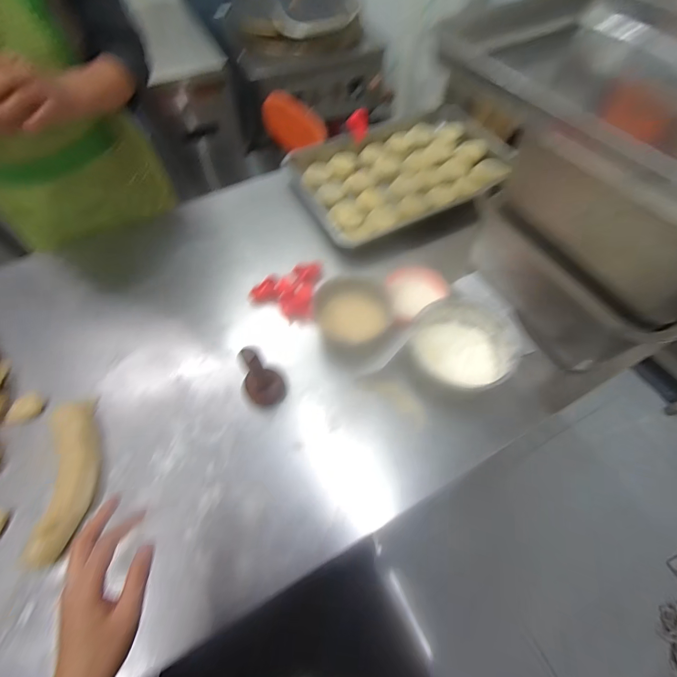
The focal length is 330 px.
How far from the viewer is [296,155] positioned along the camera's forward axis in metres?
0.79

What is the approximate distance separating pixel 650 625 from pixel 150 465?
1529mm

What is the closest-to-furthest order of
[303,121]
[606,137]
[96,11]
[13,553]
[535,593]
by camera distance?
[606,137]
[13,553]
[96,11]
[303,121]
[535,593]

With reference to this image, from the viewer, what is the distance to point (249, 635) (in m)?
0.43

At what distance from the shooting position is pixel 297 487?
48.5cm

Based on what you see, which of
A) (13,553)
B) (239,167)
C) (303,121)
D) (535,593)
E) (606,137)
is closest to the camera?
(606,137)

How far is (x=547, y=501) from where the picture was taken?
1.28 meters

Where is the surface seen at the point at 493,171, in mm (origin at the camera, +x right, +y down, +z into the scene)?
(354, -382, 761)

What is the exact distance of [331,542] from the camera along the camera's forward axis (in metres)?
0.45

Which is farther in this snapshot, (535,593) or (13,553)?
(535,593)

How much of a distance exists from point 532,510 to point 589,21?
1437 mm

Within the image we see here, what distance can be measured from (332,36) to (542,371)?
1.52 metres

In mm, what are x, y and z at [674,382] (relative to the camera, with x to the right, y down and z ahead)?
(1238, 161, 1227)

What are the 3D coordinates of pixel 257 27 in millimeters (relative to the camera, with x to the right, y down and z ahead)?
(-321, -1225, 1315)

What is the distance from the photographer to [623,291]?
0.44 meters

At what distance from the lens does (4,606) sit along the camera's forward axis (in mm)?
409

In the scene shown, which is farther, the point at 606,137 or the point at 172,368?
the point at 172,368

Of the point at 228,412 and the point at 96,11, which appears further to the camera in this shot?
the point at 96,11

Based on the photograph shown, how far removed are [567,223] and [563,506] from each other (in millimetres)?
1231

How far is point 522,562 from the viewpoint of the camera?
4.059 feet

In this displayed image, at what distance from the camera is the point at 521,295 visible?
0.58m

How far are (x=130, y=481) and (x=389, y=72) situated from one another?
1.95 metres

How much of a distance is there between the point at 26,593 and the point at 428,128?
116.6 cm
